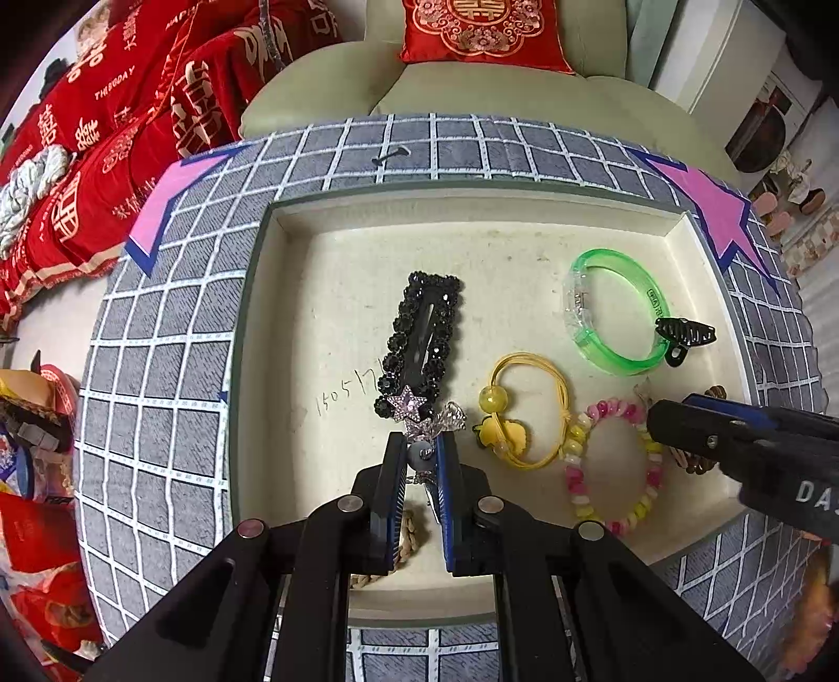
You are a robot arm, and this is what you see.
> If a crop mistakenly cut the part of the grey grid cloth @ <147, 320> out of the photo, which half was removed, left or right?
left
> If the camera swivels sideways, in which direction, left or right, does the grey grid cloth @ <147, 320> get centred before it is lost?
left
